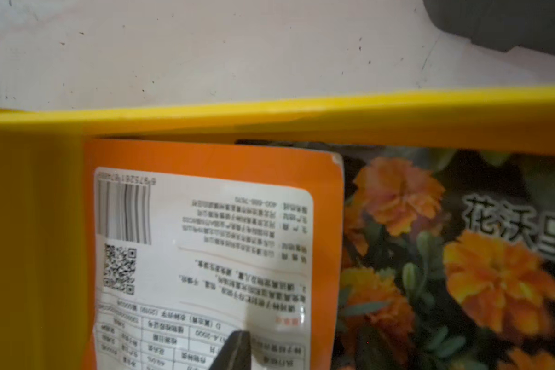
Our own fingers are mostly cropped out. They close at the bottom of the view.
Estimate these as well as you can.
(1) Starting from the current fingertip position, how should the arm move in the gripper frame to reach the white label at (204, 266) in cm? Round it.
Solution: Move the gripper 3 cm to the left, 2 cm up and 2 cm forward.
